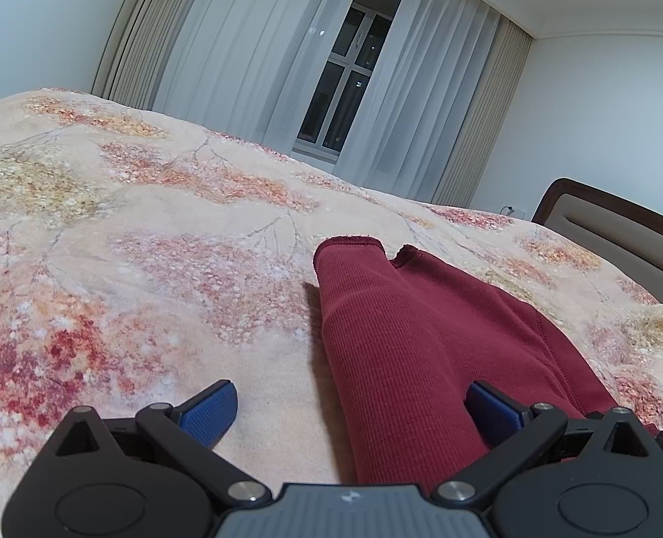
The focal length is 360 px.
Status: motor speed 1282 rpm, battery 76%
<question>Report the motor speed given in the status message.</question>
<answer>1282 rpm</answer>
<question>So how far is the dark red ribbed garment seen at (397, 333) from the peach bedspread seen at (131, 256) in mm?</question>
<answer>Roughly 167 mm.</answer>
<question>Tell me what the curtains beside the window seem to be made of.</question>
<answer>Fabric, partly sheer</answer>
<question>I'm wondering how far the point at (557, 426) is from the headboard seen at (638, 237). Report lengths in mm.</question>
<answer>It comes to 1821 mm.</answer>
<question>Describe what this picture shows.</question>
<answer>A gripper with blue pads reaches toward a dark red ribbed piece of cloth lying on a bed with a floral cover, with a curtained window and a headboard in the background.</answer>
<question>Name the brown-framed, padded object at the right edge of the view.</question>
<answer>A headboard</answer>
<question>What margin of depth does the dark red ribbed garment seen at (397, 333) have over the point at (248, 463) in mm?</question>
<answer>The gap is 34 mm.</answer>
